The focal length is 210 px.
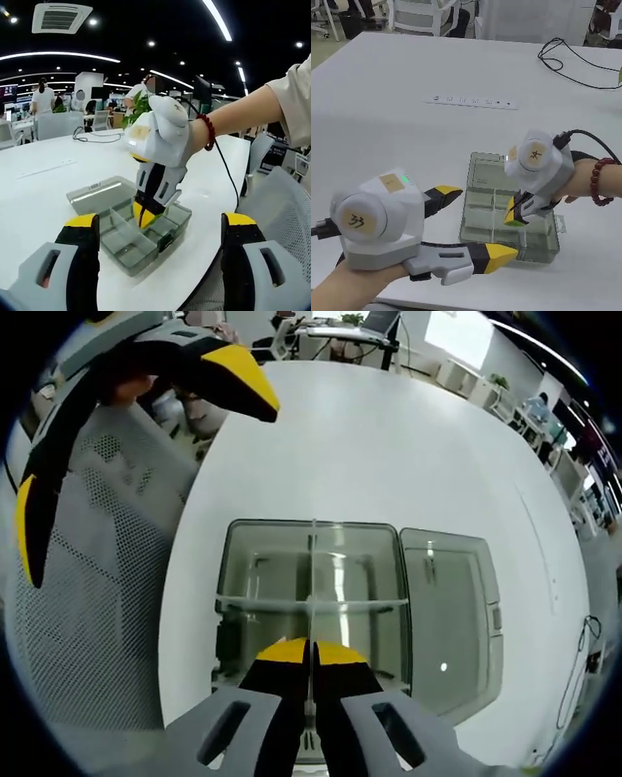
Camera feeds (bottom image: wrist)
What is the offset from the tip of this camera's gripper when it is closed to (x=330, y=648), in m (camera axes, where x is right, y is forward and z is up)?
(0.005, -0.032, 0.012)

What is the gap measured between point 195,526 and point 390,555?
17.6 centimetres

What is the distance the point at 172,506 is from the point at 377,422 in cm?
31.2

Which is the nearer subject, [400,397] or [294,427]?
[294,427]

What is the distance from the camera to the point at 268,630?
14.3cm

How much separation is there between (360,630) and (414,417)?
376 millimetres

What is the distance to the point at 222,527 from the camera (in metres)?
0.18

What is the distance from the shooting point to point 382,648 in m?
0.14

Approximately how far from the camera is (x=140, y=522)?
0.15m

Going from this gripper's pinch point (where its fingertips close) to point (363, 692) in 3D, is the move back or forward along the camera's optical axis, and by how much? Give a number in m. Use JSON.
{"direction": "back", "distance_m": 0.067}

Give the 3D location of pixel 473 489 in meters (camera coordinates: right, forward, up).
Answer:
(0.238, 0.224, 0.087)

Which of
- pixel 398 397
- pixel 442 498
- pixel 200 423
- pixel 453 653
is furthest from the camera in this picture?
pixel 200 423

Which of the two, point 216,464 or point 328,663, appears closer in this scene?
point 328,663

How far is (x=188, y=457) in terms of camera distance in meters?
0.20

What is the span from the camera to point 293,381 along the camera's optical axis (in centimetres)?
33.3

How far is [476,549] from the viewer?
0.15 meters

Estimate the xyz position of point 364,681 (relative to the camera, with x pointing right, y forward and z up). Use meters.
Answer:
(0.020, 0.065, -0.051)

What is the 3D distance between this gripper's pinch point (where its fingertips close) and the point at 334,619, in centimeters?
2.8

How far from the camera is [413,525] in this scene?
0.19 meters

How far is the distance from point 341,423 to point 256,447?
12.8 cm

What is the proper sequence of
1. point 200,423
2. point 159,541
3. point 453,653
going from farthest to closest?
point 200,423, point 159,541, point 453,653

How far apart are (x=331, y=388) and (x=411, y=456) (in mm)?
229

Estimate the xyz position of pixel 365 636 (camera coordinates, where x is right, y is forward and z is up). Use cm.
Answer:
(4.2, 14.4, -6.8)

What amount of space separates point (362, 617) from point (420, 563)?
0.201 ft

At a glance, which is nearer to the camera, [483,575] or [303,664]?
[303,664]

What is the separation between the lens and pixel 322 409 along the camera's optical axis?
0.897 feet

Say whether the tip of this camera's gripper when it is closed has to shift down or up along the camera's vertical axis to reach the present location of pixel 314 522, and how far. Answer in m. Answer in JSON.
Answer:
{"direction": "up", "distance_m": 0.078}
